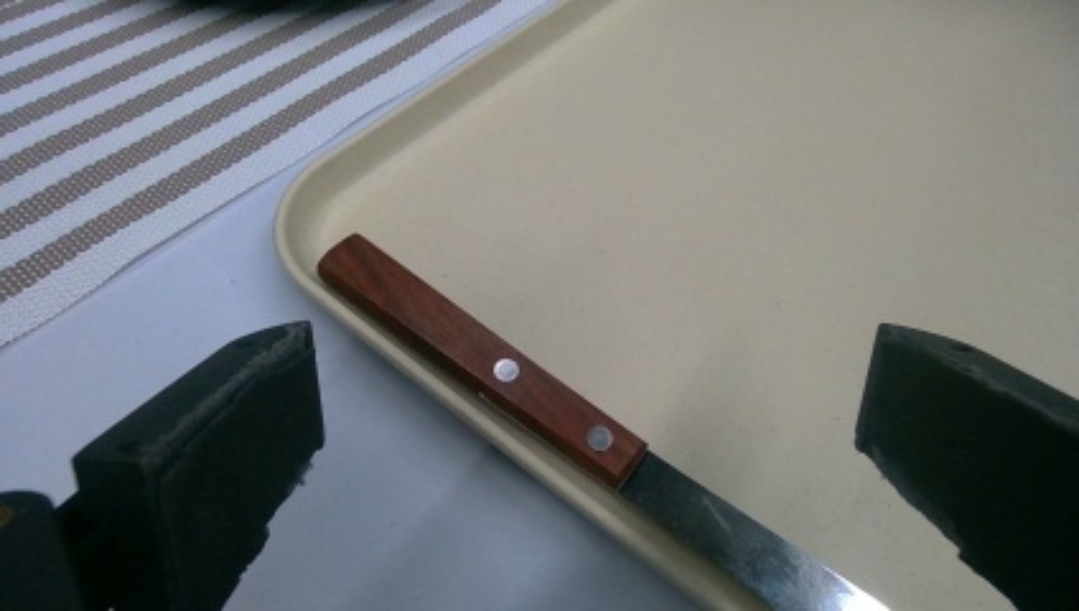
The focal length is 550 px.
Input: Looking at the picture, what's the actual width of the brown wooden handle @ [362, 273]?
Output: 1.4 centimeters
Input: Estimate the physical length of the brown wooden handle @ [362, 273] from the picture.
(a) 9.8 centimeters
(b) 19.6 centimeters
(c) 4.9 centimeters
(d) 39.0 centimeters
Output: (a) 9.8 centimeters
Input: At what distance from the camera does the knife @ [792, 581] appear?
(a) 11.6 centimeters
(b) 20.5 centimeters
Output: (a) 11.6 centimeters
